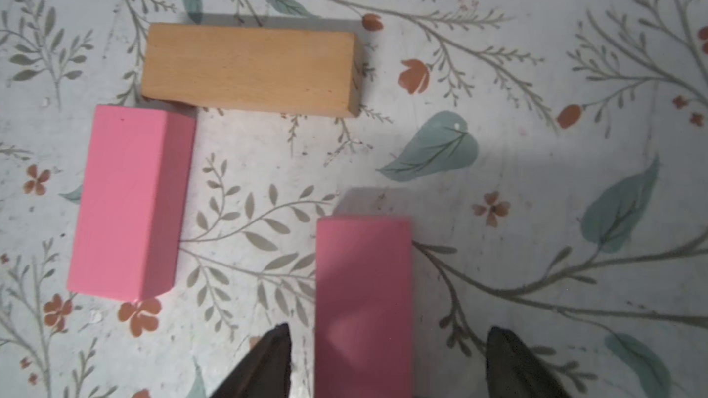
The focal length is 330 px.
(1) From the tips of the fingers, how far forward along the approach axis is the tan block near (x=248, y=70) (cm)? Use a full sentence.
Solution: The remaining forward travel before the fingers are even with the tan block near (x=248, y=70) is 4.8 cm.
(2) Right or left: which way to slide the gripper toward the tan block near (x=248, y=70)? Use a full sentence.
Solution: Measured against the claw, the tan block near (x=248, y=70) lies left.
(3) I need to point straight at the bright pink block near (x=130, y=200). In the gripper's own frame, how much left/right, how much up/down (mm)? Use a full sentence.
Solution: To line the gripper up with the bright pink block near (x=130, y=200) in its own frame, it should move 88 mm to the left and 26 mm up.
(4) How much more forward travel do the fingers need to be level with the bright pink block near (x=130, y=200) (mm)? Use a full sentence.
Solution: For the fingertips to be even with the bright pink block near (x=130, y=200), the arm must advance 30 mm.
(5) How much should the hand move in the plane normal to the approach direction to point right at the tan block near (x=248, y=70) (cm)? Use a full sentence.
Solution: The sideways and vertical offset from the gripper's axis to the tan block near (x=248, y=70) is 4.9 cm to the left and 6.3 cm up.
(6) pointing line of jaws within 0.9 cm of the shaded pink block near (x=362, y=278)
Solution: nope
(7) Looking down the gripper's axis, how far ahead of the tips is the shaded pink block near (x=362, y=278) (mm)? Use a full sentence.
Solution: The approach depth from the fingertips to the shaded pink block near (x=362, y=278) is about 7 mm.
